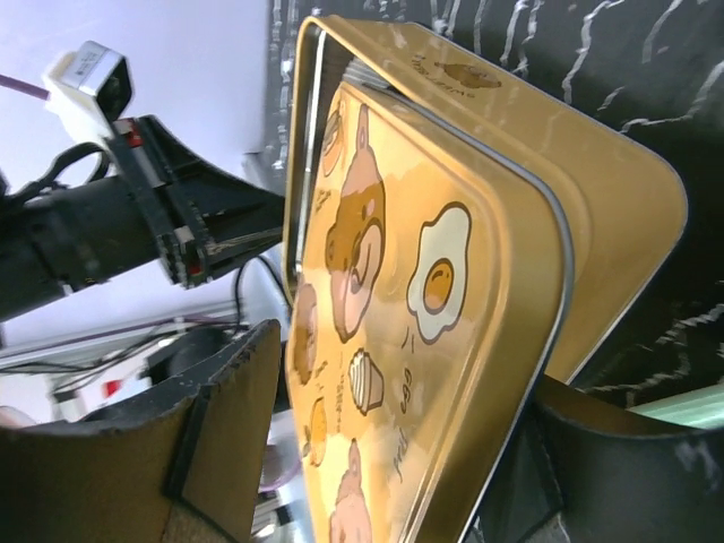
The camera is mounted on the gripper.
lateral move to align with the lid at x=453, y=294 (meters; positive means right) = 0.020
